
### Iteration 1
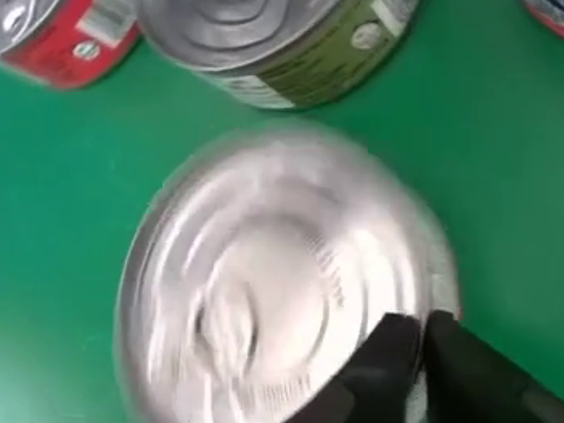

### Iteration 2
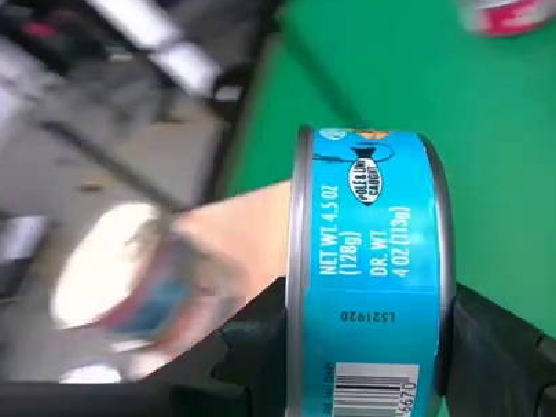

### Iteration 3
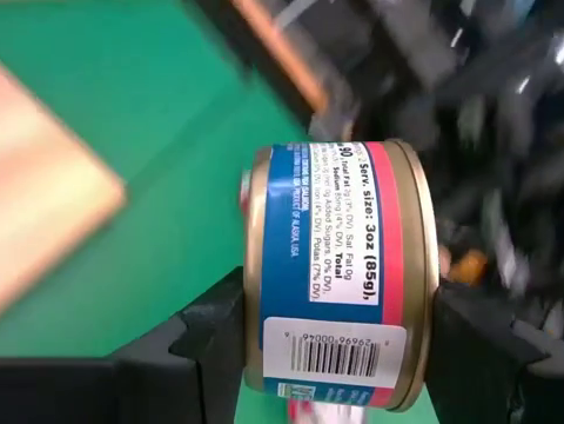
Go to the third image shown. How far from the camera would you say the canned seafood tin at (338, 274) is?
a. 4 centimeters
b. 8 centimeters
b
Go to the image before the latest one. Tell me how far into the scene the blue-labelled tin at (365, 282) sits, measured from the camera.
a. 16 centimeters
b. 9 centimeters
b
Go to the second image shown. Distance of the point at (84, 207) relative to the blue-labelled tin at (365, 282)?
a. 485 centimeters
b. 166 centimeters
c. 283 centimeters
c
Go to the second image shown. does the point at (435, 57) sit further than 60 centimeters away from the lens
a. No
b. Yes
a
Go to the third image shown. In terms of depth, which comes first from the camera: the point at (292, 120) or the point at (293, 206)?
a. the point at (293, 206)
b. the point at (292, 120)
a
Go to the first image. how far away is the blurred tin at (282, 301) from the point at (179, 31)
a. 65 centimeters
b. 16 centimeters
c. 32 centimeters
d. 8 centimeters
d
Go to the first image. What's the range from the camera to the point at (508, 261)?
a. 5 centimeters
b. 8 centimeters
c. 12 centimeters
c
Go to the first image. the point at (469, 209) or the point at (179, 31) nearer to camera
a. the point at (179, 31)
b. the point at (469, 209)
b
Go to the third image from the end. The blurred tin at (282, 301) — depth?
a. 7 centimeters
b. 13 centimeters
b
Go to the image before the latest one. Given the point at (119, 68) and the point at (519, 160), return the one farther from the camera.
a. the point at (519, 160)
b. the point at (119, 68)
b
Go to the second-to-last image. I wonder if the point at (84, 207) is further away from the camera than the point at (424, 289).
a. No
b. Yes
b
